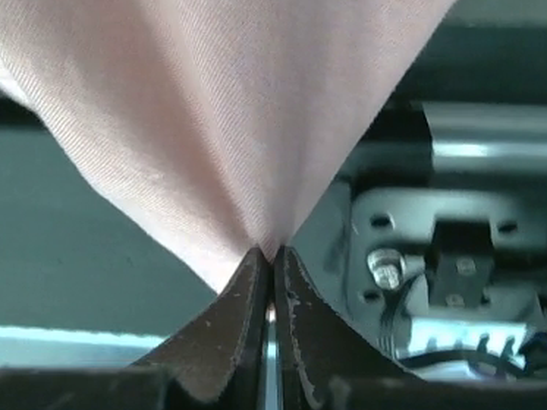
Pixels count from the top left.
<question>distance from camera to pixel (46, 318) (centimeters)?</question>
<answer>26.3</answer>
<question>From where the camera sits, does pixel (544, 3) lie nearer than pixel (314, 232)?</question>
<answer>Yes</answer>
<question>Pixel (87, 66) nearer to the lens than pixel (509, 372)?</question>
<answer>Yes</answer>
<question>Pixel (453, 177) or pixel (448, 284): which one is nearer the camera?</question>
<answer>pixel (453, 177)</answer>
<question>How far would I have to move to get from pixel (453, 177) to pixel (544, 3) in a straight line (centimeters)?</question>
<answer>5.9</answer>
